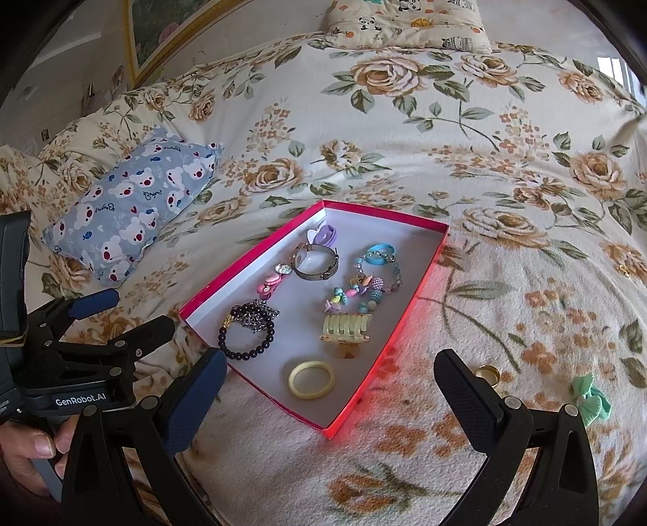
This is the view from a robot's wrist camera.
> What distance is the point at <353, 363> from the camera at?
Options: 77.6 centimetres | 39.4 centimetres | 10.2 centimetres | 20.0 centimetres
20.0 centimetres
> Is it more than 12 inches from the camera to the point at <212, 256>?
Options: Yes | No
Yes
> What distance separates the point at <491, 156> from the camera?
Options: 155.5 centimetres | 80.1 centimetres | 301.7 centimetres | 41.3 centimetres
41.3 centimetres
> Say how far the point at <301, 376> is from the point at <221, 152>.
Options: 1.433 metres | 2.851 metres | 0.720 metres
0.720 metres
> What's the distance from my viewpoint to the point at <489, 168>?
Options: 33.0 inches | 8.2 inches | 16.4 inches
16.4 inches
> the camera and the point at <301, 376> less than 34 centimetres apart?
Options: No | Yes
Yes
